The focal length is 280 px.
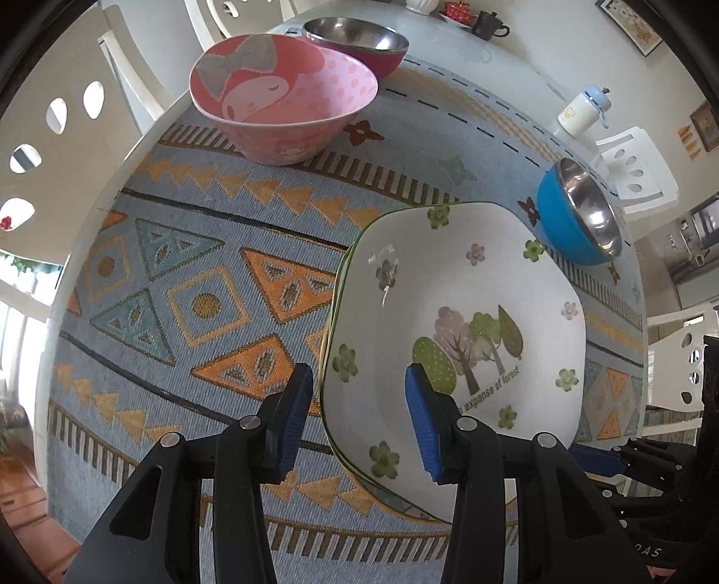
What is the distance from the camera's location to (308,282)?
173 millimetres

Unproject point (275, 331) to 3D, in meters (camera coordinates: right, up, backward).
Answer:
(-0.049, -0.019, -0.161)

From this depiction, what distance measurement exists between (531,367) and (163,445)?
0.213 m

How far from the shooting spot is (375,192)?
20.3 centimetres

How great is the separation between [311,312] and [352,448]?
0.087 metres

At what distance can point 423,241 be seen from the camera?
0.154 m

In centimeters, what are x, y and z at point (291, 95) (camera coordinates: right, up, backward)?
(-6.0, 19.1, -20.0)

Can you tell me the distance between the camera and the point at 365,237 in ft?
0.443

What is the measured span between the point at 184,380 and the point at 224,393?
0.091 ft

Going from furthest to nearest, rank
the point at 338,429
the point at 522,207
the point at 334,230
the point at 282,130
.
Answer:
the point at 522,207
the point at 334,230
the point at 282,130
the point at 338,429

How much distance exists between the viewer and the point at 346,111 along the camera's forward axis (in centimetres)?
18.6

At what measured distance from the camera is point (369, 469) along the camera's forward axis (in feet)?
0.351

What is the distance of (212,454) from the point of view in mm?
66

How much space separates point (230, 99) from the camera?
0.549 ft

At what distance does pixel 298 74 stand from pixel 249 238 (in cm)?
16.5

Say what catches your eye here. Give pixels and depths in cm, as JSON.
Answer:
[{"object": "pink cartoon-print bowl", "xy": [282, 99], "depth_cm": 20.0}, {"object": "blue-and-orange patterned woven tablecloth", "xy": [188, 279], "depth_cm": 15.6}]

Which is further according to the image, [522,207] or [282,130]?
[522,207]

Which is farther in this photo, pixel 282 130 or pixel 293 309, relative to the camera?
pixel 293 309
